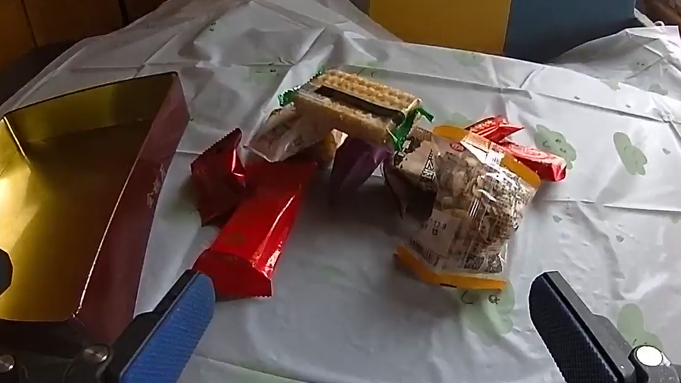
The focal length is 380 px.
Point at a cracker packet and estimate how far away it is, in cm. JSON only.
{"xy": [484, 192], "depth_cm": 21.7}
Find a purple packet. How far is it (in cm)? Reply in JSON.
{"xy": [358, 158], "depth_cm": 25.1}
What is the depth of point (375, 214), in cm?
27.0
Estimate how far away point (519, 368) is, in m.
0.18
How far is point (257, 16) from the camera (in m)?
0.55
